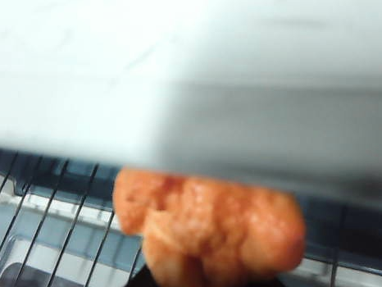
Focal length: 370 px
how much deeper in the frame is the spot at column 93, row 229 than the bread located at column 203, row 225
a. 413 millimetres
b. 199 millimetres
b
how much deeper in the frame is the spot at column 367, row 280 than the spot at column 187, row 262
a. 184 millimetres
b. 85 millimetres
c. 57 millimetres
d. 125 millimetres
d
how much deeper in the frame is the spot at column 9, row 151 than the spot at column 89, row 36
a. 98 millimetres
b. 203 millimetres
b
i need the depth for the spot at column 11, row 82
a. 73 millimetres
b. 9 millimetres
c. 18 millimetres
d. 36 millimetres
a
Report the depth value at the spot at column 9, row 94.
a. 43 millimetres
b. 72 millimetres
b
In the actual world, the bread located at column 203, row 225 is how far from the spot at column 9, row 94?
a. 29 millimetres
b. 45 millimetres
b
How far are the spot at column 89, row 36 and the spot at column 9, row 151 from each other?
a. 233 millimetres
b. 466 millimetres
a
